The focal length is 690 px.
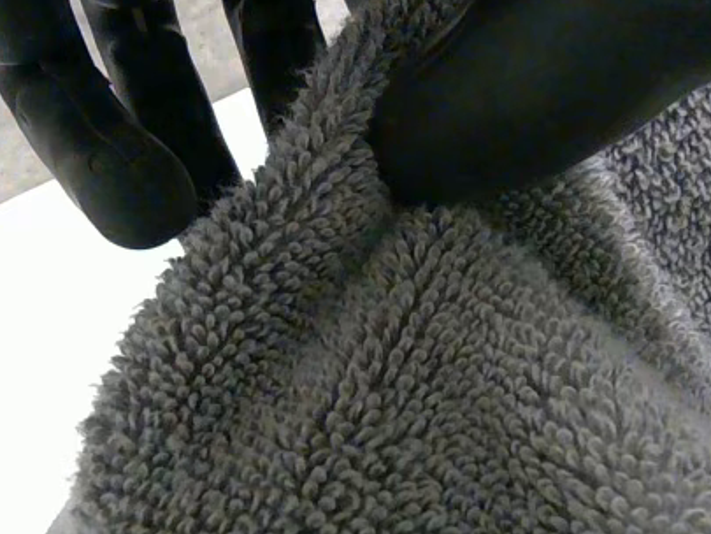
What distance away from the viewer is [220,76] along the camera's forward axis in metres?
0.690

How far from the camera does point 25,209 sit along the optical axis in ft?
1.801

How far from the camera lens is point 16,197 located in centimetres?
60.7

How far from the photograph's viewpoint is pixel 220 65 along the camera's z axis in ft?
2.255

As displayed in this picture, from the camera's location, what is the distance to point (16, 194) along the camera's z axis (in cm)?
60.8

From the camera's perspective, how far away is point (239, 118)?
0.594 m
